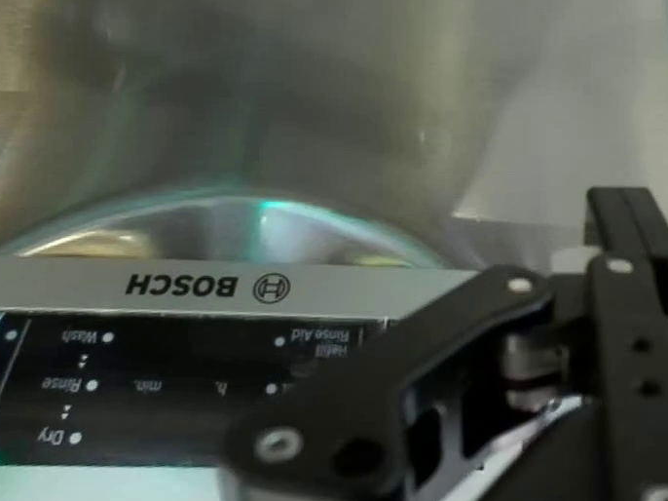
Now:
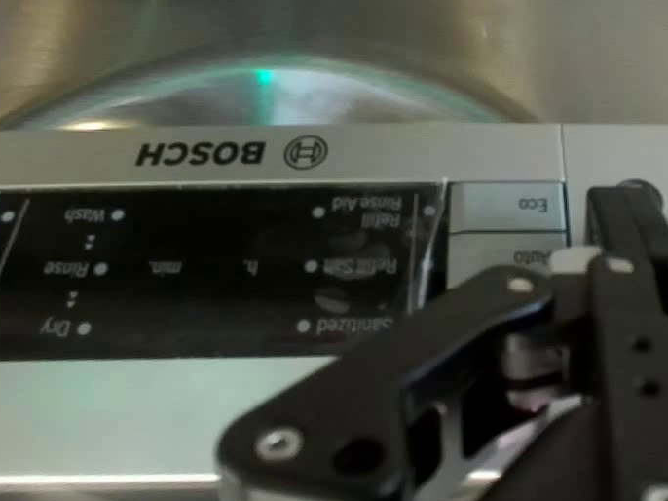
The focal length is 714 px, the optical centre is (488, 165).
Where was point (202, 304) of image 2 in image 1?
[177, 419]
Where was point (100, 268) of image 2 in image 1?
[91, 384]
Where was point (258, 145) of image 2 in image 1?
[231, 280]
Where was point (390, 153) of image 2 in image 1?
[342, 291]
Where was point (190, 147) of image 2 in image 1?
[173, 279]
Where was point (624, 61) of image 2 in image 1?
[540, 208]
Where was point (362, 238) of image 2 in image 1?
[315, 365]
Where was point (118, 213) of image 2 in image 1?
[108, 336]
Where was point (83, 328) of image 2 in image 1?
[74, 438]
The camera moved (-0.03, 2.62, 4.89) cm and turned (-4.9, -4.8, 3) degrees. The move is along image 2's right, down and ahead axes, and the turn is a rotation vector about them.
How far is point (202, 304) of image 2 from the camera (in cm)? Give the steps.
Same point in image 1: (177, 419)
Lens distortion: small
With the camera's turn undone = (177, 419) rotated by (4.9, 4.8, -3) degrees = (264, 359)
Disparity in x = 264 - 202 = 62 px
Pixels from centre = 264 - 488 = -224 px
Depth = (focal length * move right - pixels from centre * move ahead) / disparity = (714 * (-0.03) - (-224) * 4.89) / 62 = (-21.42 - (-1095.36)) / 62 = 1073.94 / 62 = 17.3 cm
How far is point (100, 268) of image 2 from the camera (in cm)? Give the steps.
Same point in image 1: (91, 384)
Lens distortion: small
With the camera's turn undone = (91, 384) rotated by (4.9, 4.8, -3) degrees = (183, 329)
Disparity in x = 183 - 100 = 83 px
Pixels from centre = 183 - 488 = -305 px
Depth = (focal length * move right - pixels from centre * move ahead) / disparity = (714 * (-0.03) - (-305) * 4.89) / 83 = (-21.42 - (-1491.45)) / 83 = 1470.03 / 83 = 17.7 cm
